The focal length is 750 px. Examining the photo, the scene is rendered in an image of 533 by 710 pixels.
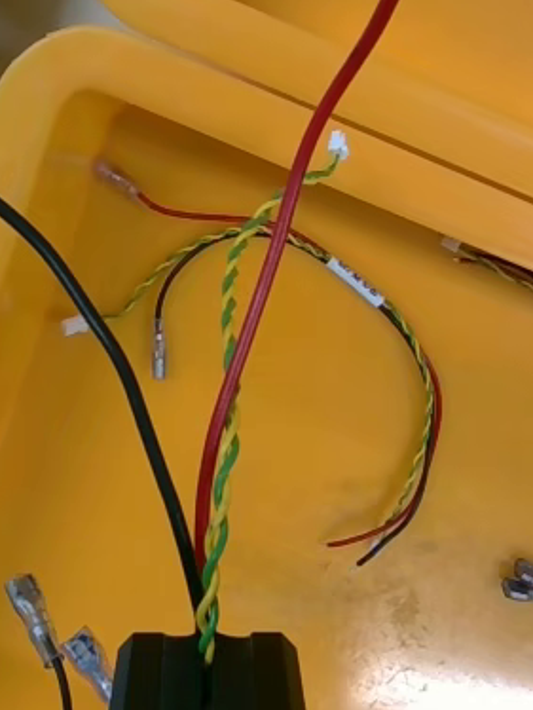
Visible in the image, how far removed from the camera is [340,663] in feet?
1.025

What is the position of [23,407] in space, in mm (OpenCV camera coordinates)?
(-89, 19, 272)

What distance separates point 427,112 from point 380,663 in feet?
0.738

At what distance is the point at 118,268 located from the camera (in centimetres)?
25.4

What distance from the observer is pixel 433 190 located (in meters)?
0.184

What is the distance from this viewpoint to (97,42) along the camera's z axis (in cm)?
16.8

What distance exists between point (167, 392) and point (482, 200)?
13.3 cm

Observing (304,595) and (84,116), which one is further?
(304,595)

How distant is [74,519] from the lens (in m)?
0.288

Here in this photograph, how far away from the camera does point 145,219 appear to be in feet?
0.816

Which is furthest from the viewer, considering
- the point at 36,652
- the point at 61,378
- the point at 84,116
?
the point at 36,652

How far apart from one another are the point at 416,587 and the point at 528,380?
0.092 m

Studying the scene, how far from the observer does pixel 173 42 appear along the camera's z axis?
0.169 metres

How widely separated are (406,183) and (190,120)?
0.055 m

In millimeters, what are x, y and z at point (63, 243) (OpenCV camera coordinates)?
(-68, -37, 246)

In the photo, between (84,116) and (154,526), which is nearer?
(84,116)

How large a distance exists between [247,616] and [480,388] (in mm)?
127

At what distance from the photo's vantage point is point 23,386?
0.883ft

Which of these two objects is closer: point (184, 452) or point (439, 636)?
point (184, 452)

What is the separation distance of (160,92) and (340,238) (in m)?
0.097

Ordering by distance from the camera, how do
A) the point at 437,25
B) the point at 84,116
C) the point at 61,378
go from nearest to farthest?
the point at 84,116, the point at 437,25, the point at 61,378

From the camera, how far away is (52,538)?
0.291m

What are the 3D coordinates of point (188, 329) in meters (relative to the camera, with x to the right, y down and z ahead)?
(-0.027, -0.009, 0.262)
